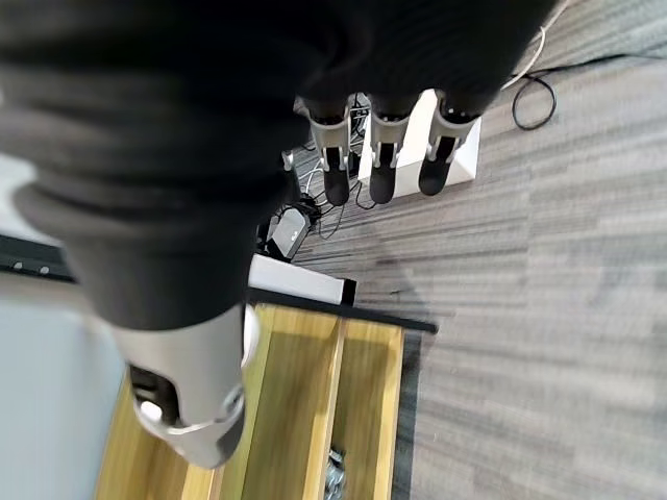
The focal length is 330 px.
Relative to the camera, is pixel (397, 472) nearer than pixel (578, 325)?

no

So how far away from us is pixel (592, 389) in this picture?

0.507 m

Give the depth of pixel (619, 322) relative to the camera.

0.502 m

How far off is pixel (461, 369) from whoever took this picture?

0.656 m

